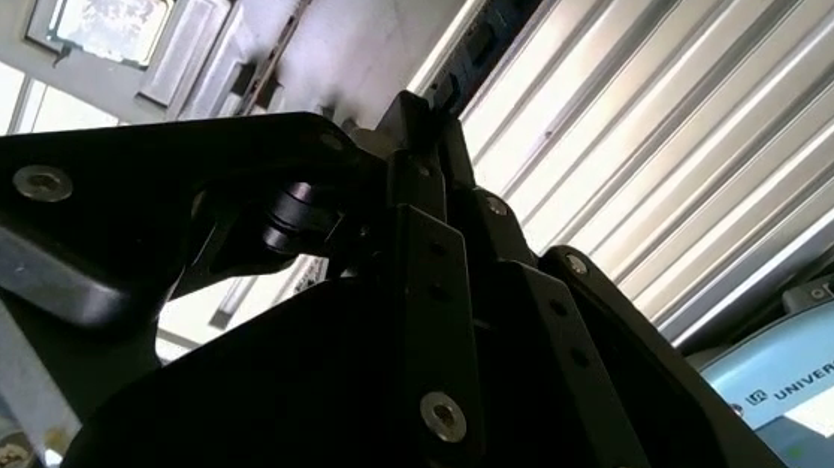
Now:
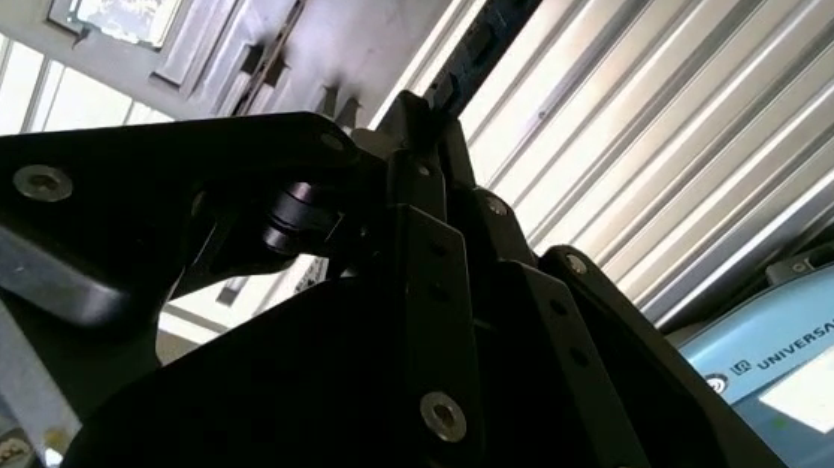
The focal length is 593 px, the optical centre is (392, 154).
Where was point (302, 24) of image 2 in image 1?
[296, 42]
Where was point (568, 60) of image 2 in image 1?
[577, 79]
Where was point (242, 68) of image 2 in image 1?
[233, 88]
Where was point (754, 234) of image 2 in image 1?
[769, 257]
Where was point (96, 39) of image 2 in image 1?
[78, 58]
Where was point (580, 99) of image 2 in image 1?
[589, 119]
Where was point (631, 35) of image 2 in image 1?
[644, 52]
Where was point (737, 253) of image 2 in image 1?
[752, 277]
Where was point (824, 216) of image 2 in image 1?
out of view
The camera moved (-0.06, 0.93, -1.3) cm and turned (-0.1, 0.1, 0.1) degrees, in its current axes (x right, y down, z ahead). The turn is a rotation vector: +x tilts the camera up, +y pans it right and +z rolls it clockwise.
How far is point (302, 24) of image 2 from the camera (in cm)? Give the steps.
In image 1: (296, 42)
Lens distortion: small
With the camera's turn undone = (296, 42) rotated by (0.1, -0.1, -0.1) degrees = (295, 41)
Shift in y = 41 - 24 = 17 px
Pixels from centre = 41 - 154 = -113 px
Depth = (focal length * move down - pixels from centre * move ahead) / shift = (593 * 0.93 - (-113) * (-1.3)) / 17 = (551.49 - 146.9) / 17 = 404.59 / 17 = 23.8 cm
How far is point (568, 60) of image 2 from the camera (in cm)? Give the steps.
In image 1: (577, 79)
Lens distortion: small
With the camera's turn undone = (577, 79) rotated by (0.1, -0.1, -0.1) degrees = (576, 78)
Shift in y = 78 - 60 = 18 px
Pixels from centre = 78 - 154 = -76 px
Depth = (focal length * move down - pixels from centre * move ahead) / shift = (593 * 0.93 - (-76) * (-1.3)) / 18 = (551.49 - 98.8) / 18 = 452.69 / 18 = 25.1 cm
